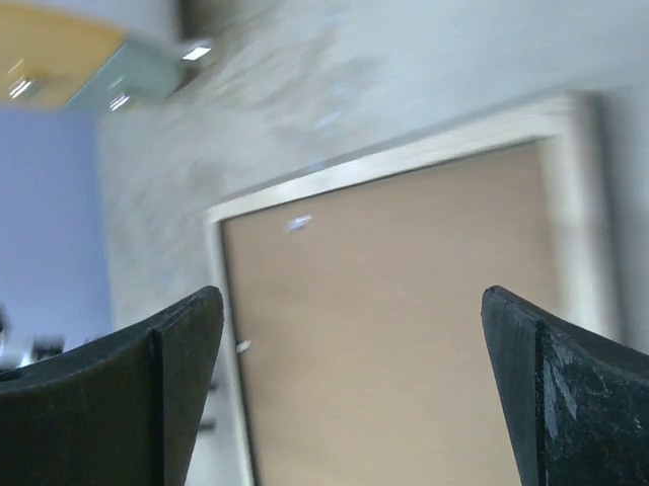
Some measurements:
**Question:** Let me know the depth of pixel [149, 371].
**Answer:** Depth: 4 in.

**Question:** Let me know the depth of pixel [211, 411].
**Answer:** Depth: 20 in.

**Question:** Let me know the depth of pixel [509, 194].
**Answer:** Depth: 9 in.

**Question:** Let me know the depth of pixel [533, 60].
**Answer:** Depth: 8 in.

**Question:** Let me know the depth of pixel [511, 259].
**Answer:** Depth: 9 in.

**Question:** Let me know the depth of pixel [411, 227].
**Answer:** Depth: 11 in.

